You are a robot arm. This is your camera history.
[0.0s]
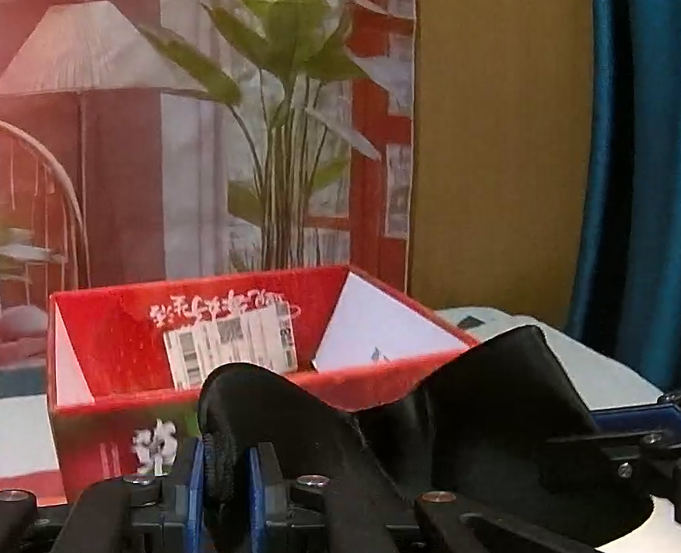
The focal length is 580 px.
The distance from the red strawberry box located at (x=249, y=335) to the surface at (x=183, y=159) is 30.5 cm.
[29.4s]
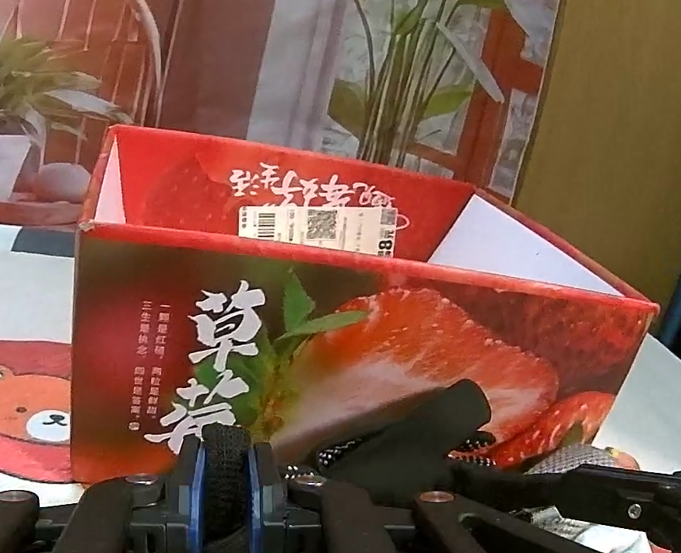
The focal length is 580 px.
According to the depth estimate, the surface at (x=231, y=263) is 20.9 cm from the camera.
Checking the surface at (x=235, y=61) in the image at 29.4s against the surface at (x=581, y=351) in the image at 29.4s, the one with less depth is the surface at (x=581, y=351) in the image at 29.4s.
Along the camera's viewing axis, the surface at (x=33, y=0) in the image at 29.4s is 52.1 cm out.
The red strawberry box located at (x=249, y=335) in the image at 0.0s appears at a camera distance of 55.9 cm.
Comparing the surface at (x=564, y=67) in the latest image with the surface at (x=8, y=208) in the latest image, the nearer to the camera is the surface at (x=8, y=208) in the latest image.
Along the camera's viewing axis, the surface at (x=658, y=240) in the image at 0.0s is 64.0 cm out.
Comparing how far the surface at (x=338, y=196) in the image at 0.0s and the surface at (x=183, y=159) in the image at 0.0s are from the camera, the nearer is the surface at (x=183, y=159) in the image at 0.0s.
